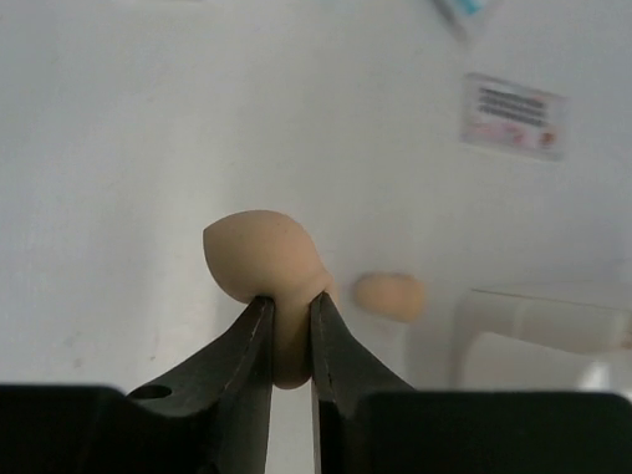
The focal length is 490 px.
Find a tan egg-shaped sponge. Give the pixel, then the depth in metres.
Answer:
[263, 255], 0.145 metres

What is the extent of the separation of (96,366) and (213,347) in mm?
288

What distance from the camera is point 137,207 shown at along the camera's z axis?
0.362 meters

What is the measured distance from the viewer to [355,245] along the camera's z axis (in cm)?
43.5

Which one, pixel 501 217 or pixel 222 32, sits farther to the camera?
pixel 501 217

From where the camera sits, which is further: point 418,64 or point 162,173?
point 418,64

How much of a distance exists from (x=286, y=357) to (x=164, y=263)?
25.1 cm

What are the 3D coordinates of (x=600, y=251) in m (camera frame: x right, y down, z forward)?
(0.333, 0.018, 0.567)

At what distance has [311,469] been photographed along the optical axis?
0.406m

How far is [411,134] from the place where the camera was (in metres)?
0.466

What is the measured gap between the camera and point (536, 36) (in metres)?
0.541

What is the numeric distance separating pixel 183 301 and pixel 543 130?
0.423m

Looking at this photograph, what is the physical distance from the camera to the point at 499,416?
3.3 cm

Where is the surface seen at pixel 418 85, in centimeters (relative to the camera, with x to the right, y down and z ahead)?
(9.9, -14.6, 47.3)

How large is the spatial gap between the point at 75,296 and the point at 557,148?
1.661 ft

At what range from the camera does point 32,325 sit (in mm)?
330

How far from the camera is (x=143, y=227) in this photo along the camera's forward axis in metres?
0.363

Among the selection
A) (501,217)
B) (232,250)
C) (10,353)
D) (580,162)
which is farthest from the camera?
(580,162)
